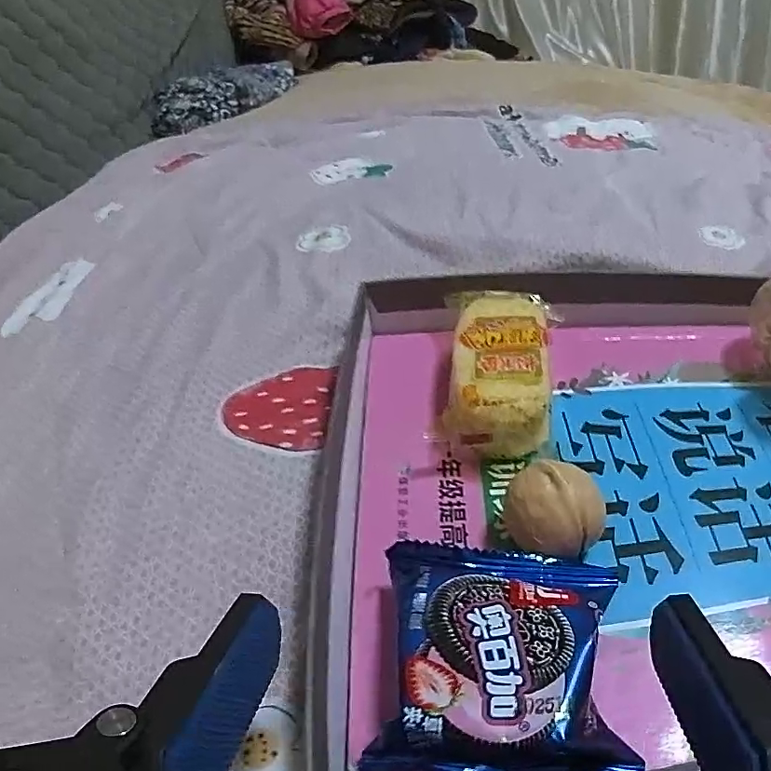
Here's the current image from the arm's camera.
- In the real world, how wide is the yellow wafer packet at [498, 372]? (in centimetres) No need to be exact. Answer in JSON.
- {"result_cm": 4}
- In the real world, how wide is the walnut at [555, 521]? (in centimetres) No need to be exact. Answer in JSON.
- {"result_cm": 3}
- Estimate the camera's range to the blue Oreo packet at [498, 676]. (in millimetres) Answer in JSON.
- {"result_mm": 136}
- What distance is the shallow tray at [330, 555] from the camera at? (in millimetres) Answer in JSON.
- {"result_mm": 165}
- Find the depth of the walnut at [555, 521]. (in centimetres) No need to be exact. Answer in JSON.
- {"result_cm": 17}
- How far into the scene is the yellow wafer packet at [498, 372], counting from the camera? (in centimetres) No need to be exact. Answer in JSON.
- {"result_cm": 22}
